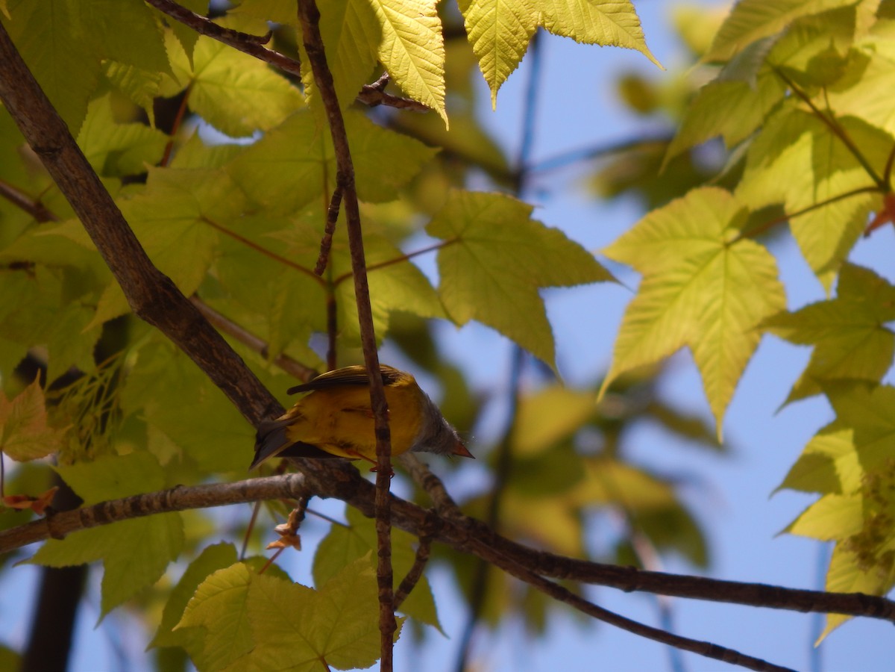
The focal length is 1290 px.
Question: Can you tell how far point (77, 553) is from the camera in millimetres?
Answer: 532 mm

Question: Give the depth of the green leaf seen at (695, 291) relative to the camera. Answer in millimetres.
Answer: 624 mm

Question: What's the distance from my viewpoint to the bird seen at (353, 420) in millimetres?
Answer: 490 mm

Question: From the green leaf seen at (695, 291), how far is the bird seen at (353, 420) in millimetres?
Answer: 213 mm

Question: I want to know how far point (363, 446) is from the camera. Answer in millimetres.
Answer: 497 mm

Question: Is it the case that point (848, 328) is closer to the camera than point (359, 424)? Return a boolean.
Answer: false

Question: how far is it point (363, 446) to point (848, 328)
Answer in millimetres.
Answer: 232 mm

